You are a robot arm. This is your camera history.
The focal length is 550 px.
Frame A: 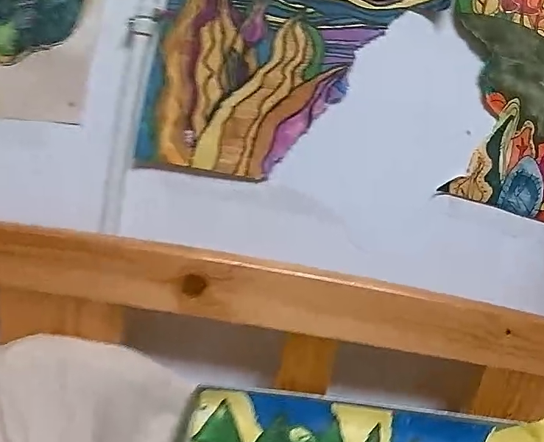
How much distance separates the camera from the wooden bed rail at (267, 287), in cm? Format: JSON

{"estimate_cm": 44.4}

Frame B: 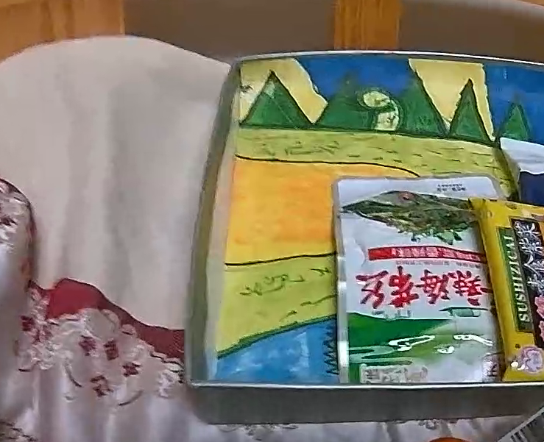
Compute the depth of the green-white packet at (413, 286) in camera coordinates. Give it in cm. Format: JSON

{"estimate_cm": 23.7}

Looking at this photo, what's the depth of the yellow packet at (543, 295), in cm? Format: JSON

{"estimate_cm": 21.9}

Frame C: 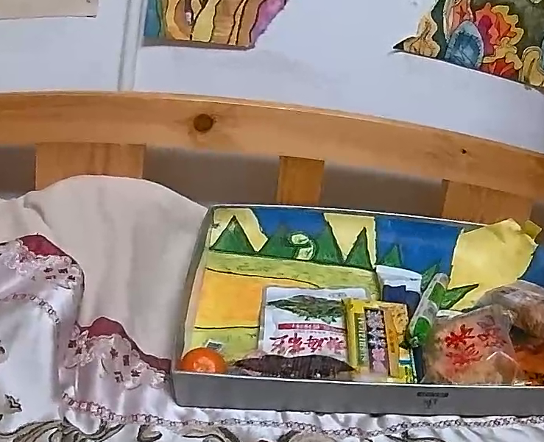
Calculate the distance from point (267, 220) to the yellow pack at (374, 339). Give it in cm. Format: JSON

{"estimate_cm": 20.2}

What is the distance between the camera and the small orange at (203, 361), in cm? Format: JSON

{"estimate_cm": 37.3}

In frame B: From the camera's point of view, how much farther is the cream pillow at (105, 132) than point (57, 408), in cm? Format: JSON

{"estimate_cm": 10.1}

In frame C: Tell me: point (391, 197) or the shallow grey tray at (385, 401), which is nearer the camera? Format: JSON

{"estimate": "shallow grey tray at (385, 401)"}

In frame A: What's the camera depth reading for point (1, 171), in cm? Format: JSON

{"estimate_cm": 48.6}

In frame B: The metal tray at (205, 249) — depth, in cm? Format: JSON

{"estimate_cm": 24.7}

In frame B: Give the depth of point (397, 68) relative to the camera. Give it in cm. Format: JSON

{"estimate_cm": 36.1}

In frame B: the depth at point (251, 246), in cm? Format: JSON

{"estimate_cm": 27.8}

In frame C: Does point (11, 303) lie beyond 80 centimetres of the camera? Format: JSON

{"estimate": false}

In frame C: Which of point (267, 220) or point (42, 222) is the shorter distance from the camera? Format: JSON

{"estimate": "point (42, 222)"}

